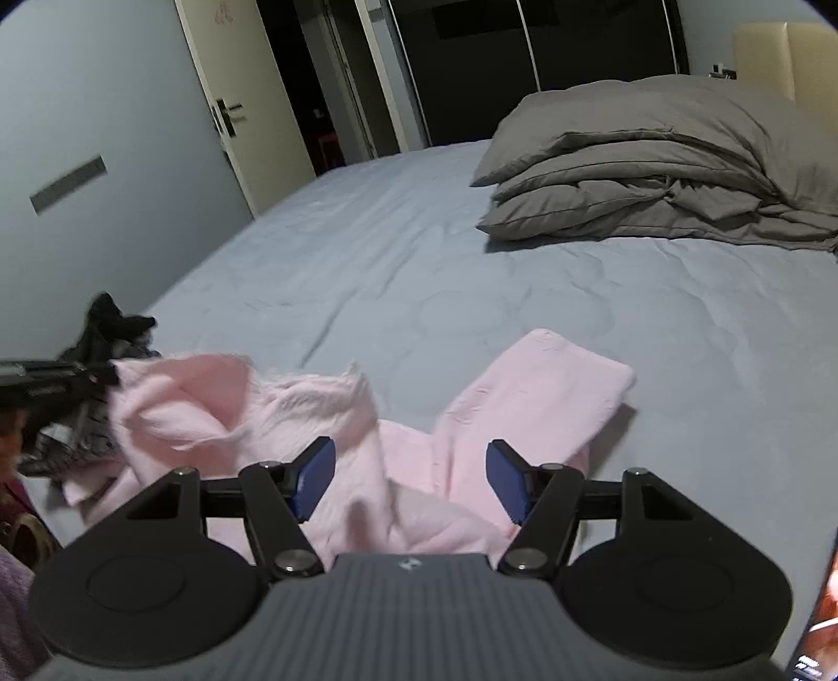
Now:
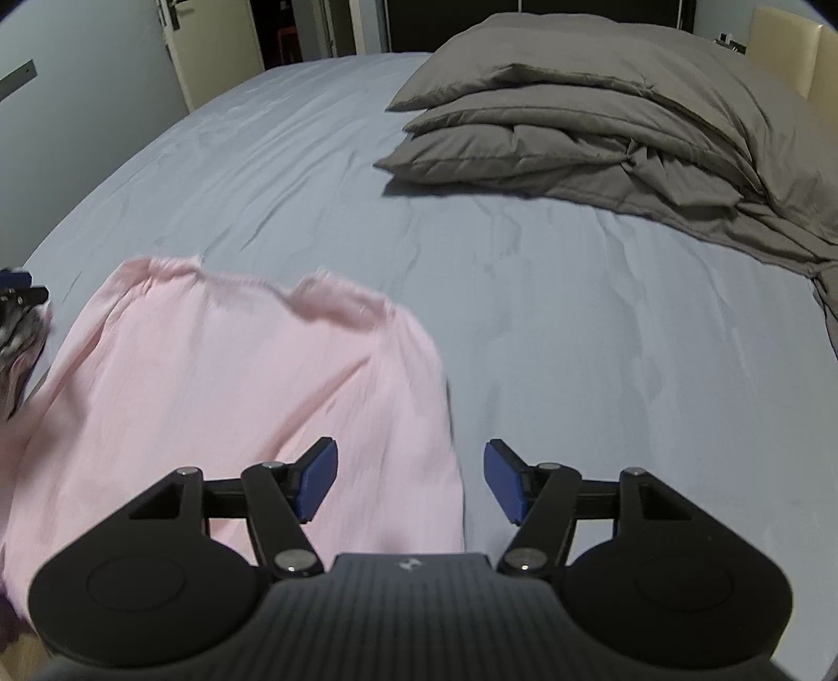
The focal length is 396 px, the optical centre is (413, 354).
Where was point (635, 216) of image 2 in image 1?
[683, 237]
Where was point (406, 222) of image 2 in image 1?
[512, 269]
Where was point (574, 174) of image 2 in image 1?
[630, 213]
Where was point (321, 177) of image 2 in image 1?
[426, 245]
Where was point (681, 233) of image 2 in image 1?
[722, 243]
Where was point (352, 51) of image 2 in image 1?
[397, 150]
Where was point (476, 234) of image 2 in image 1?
[569, 269]
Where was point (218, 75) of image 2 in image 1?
[275, 181]
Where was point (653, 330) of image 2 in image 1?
[719, 310]
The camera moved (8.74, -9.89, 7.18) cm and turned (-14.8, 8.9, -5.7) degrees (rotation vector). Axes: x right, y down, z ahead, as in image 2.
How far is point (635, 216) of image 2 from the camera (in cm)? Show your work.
Match in image 1: (683, 237)
Lens distortion: too large to triangulate
Depth ≈ 45.3 cm
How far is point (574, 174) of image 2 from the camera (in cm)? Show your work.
Match in image 1: (630, 213)
Lens distortion: too large to triangulate
Depth ≈ 44.8 cm
